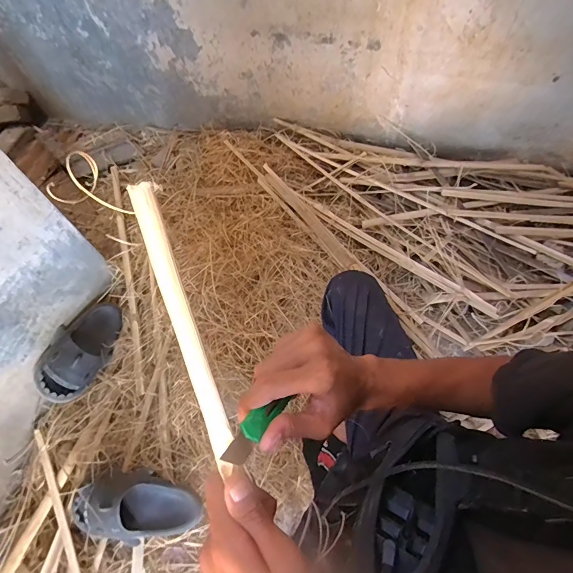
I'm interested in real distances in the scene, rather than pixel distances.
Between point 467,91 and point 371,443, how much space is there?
1032 mm

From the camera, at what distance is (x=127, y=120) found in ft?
4.82

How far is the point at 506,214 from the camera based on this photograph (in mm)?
1109

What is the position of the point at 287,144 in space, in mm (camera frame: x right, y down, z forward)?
(4, -475, 1219)

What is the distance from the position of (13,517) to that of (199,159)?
1.15 m

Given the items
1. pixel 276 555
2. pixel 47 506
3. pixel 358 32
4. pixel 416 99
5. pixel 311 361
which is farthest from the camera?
pixel 416 99

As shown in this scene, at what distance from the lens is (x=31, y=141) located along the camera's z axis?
4.919ft

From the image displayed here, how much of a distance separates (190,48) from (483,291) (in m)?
1.17

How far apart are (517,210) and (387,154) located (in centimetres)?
43.6

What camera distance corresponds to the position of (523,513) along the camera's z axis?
26.4 cm

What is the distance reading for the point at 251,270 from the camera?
3.455 ft

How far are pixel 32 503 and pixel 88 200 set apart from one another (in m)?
0.94

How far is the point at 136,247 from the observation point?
1100mm

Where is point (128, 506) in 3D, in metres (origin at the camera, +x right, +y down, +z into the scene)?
(-0.358, 0.497, 0.822)

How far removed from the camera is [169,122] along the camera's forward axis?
1445 mm

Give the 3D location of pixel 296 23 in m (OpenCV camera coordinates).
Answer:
(0.027, -0.731, 1.014)

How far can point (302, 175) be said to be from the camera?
3.948ft

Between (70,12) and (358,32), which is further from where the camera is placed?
(70,12)

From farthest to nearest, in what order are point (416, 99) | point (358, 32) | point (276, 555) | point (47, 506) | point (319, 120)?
point (319, 120) → point (416, 99) → point (358, 32) → point (47, 506) → point (276, 555)

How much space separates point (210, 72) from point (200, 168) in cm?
30.8

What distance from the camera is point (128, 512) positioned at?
82.2 cm

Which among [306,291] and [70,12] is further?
[70,12]

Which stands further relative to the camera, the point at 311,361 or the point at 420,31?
the point at 420,31
